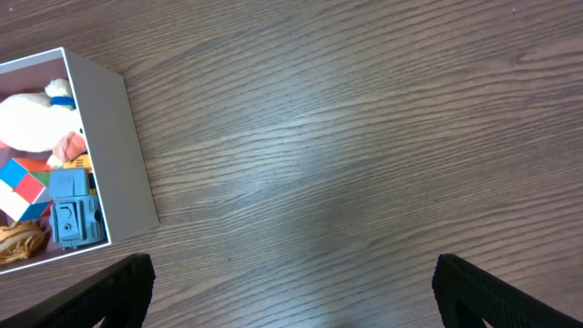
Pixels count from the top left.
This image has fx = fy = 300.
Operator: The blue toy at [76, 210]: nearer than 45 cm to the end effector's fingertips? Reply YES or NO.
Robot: YES
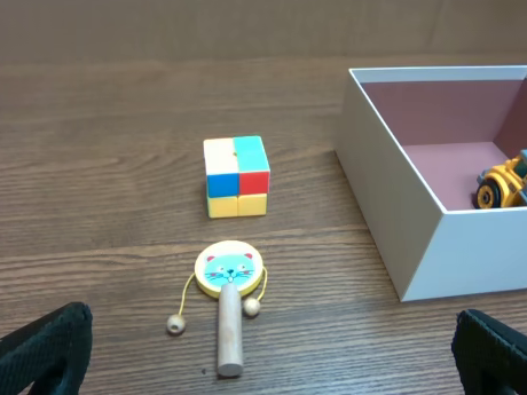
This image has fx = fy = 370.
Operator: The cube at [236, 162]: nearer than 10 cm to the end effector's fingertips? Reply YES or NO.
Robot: NO
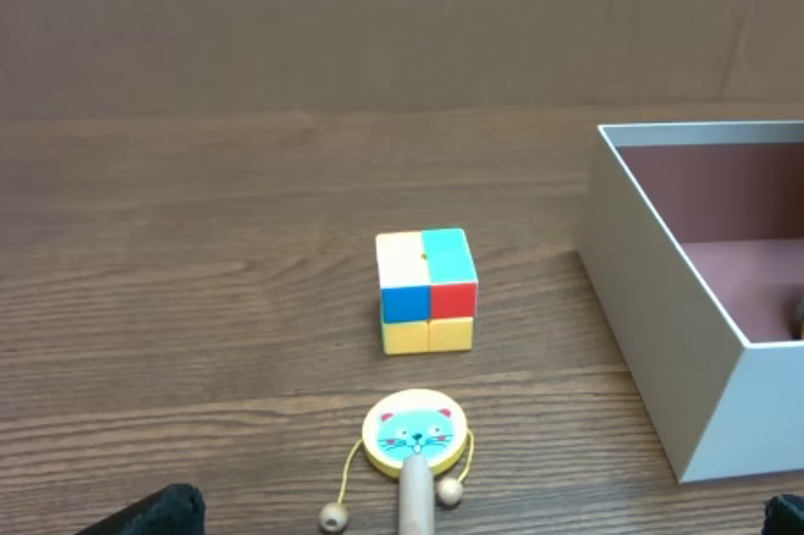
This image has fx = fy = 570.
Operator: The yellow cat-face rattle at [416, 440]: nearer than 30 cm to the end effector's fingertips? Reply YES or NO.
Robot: YES
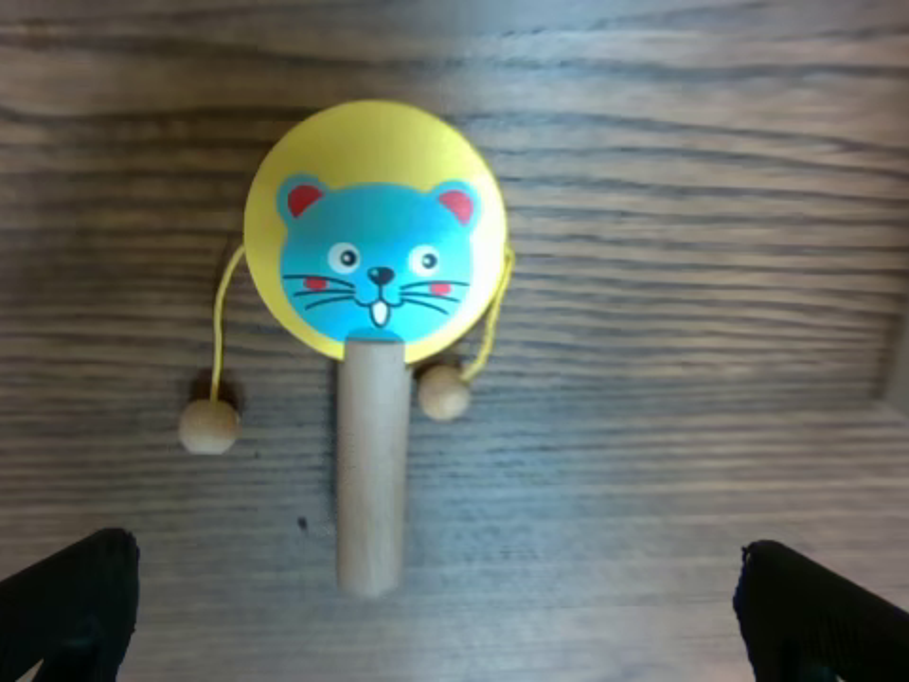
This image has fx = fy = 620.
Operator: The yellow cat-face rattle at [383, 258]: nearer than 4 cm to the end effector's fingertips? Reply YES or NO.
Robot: NO
